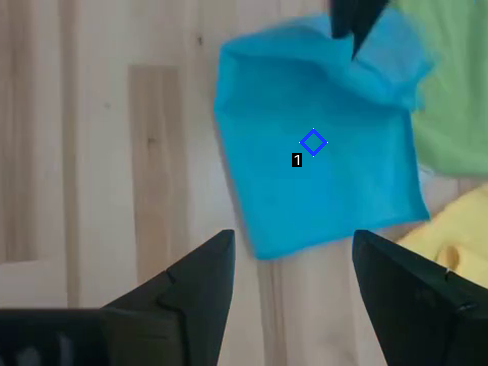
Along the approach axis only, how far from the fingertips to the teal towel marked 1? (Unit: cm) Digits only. 19.3
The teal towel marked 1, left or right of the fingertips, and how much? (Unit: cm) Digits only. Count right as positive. 3.3
